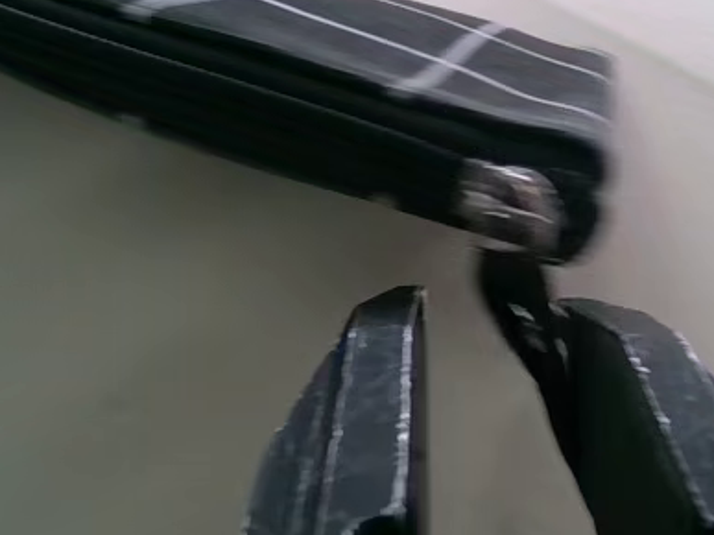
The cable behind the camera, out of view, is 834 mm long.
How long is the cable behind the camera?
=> 834 mm
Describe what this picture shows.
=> A close-up shows two dark, worn gripper jaws near a black strap hanging from a shiny metal piece on a dark fabric item with pale stripes, over a plain light surface.
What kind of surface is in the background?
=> It is a plain, pale, greyish-beige surface.
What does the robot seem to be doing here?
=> The gripper seems to be grasping or pulling a zipper's pull tab on a dark fabric item.
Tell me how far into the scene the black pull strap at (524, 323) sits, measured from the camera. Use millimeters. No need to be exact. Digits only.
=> 94
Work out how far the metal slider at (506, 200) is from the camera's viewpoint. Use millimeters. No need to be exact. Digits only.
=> 88
